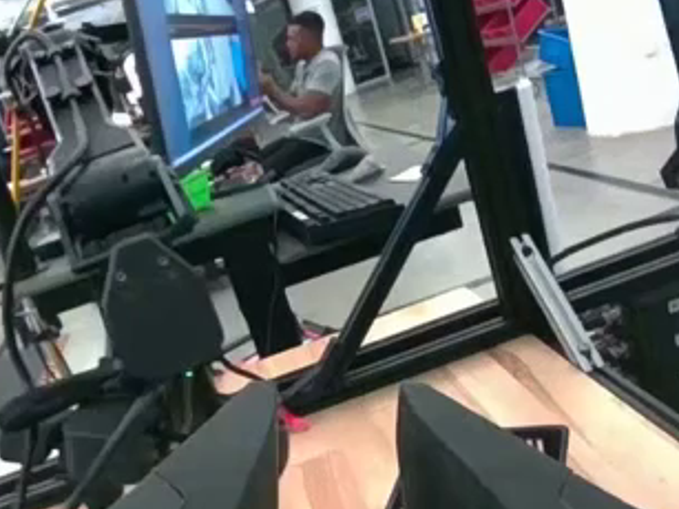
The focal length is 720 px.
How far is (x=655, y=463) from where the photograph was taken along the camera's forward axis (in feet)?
1.76

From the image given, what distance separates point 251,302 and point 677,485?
2.443 ft

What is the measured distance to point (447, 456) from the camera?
0.270 ft

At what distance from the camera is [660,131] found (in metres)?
4.50

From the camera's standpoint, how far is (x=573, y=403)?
63.6cm

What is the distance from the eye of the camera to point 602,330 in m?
0.81

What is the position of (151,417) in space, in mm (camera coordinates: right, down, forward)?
(-110, 94, 404)

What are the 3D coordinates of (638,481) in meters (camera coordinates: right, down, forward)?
(0.212, 0.163, 0.525)

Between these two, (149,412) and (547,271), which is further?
(547,271)

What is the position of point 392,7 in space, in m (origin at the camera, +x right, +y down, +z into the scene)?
(0.357, -1.736, 5.188)

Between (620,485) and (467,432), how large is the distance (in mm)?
497

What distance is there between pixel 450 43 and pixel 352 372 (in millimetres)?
347

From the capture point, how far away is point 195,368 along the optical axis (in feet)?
1.38

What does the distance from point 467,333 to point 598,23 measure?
4.13m

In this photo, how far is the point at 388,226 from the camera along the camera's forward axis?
3.735 ft

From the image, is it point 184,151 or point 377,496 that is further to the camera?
point 184,151

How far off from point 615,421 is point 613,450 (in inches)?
1.51

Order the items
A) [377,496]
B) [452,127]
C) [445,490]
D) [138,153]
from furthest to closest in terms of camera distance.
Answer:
[452,127], [377,496], [138,153], [445,490]

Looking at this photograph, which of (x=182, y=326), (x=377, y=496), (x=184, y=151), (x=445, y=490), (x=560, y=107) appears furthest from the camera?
(x=560, y=107)

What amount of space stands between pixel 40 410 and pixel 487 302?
0.52 meters

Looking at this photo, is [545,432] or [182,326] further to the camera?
[545,432]

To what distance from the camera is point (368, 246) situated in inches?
44.87

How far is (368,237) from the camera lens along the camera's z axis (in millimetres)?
1136
